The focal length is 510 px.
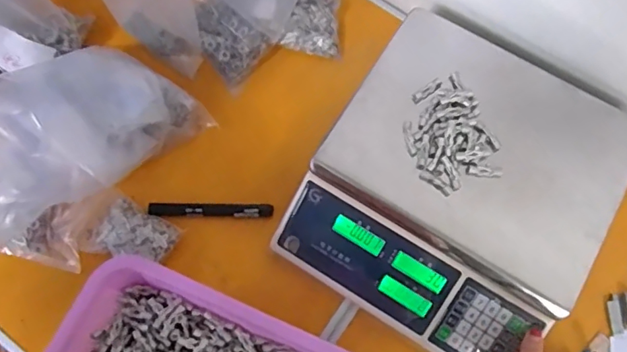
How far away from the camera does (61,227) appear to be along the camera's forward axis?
601 millimetres

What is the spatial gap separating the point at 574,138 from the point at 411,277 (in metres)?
0.222

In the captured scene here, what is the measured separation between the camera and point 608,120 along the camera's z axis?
19.98 inches

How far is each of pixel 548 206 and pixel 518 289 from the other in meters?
0.087

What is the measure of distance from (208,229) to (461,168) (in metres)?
0.300

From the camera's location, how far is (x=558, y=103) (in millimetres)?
519

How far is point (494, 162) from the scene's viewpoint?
0.509m

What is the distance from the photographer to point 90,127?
0.566m

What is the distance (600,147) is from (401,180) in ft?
0.683

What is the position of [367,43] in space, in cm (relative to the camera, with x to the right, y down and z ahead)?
(7.4, -17.9, 67.5)

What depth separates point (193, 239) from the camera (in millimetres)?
617

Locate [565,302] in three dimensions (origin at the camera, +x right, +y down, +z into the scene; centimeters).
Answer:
(23.9, 11.9, 47.3)

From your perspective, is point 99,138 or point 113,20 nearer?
point 99,138

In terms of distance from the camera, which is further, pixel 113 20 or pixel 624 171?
pixel 113 20

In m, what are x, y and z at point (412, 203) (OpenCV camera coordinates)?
(0.101, 0.027, 0.512)

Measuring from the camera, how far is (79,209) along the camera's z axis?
61.0 centimetres

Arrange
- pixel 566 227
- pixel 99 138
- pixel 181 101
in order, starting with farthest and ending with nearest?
pixel 181 101
pixel 99 138
pixel 566 227

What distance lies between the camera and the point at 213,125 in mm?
645

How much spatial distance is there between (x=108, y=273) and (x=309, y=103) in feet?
0.992

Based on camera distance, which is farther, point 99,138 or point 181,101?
point 181,101

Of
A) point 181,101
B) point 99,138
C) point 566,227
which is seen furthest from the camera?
point 181,101

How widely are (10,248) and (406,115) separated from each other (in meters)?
0.467

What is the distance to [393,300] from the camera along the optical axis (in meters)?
0.550
